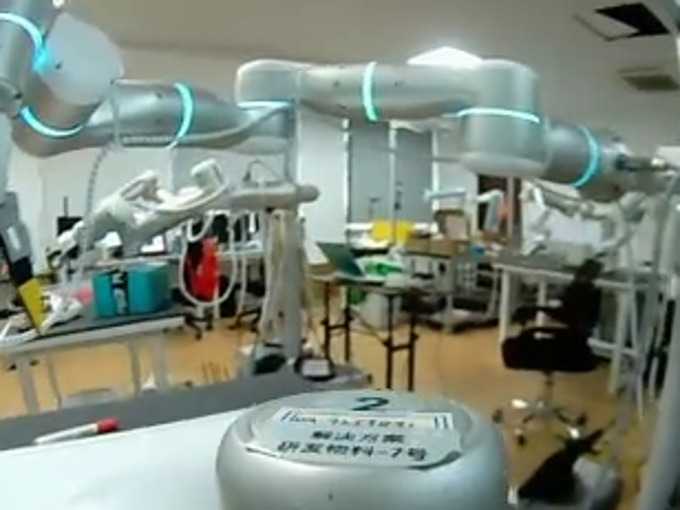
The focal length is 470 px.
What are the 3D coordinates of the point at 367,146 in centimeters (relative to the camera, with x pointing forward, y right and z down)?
(522.7, 29.8, -123.8)

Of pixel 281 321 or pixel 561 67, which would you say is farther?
pixel 561 67

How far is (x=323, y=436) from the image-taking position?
7.1 cm

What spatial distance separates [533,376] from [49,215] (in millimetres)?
4828

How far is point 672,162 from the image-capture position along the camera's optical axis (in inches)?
28.92

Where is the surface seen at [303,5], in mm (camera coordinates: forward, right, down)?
(3096, -291, -1854)

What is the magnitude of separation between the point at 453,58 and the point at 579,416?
3.21 meters

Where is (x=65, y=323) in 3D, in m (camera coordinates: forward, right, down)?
(1.424, -0.965, 0.199)

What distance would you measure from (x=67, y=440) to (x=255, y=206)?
1.66 m

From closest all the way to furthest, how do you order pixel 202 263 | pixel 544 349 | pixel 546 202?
pixel 544 349
pixel 546 202
pixel 202 263

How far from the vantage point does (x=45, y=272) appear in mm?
4279

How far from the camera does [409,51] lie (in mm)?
3973

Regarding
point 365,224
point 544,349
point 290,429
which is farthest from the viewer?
point 365,224

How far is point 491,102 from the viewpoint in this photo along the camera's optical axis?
0.65 metres

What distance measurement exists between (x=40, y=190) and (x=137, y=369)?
3.02 meters

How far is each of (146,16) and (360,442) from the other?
12.376ft

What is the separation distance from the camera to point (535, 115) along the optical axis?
0.66m

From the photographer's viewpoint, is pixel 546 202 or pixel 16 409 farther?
pixel 546 202

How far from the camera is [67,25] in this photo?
400mm

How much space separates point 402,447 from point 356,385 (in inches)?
85.76

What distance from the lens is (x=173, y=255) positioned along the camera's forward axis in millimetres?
4972

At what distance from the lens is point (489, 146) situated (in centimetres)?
66.2
